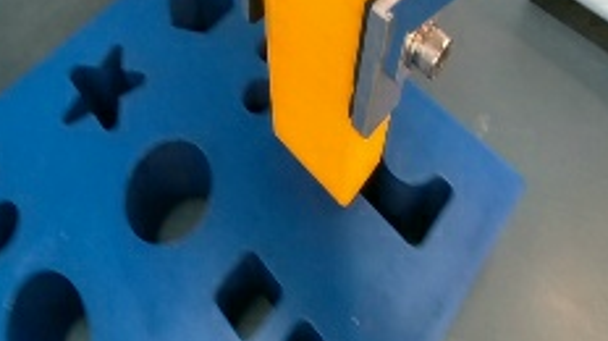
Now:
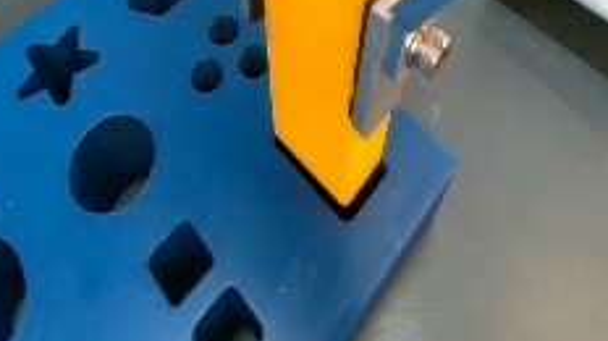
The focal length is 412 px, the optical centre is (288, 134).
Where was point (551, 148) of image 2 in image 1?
[604, 159]
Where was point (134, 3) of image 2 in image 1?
[176, 21]
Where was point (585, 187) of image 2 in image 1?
out of view
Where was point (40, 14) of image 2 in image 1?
[81, 34]
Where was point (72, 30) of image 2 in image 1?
[115, 50]
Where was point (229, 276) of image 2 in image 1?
[300, 309]
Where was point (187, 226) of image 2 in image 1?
[252, 257]
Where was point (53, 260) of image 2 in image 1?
[114, 295]
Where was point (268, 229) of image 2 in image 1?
[336, 257]
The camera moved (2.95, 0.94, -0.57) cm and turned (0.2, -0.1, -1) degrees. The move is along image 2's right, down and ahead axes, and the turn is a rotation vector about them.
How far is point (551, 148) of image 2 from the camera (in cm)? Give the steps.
Match in image 1: (604, 159)
Lens distortion: small
With the camera's turn undone = (604, 159) rotated by (-0.2, 0.1, 1) degrees = (605, 166)
Disparity in x = 605 - 551 = 54 px
Pixels from centre = 605 - 288 = 317 px
Depth = (focal length * move right - pixels from centre * move ahead) / disparity = (412 * 2.95 - 317 * (-0.57)) / 54 = (1215.4 - (-180.69)) / 54 = 1396.09 / 54 = 25.9 cm
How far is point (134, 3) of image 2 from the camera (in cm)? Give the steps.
Match in image 1: (176, 21)
Lens distortion: small, but non-square pixels can throw off triangulation
Estimated depth ~ 26.8 cm
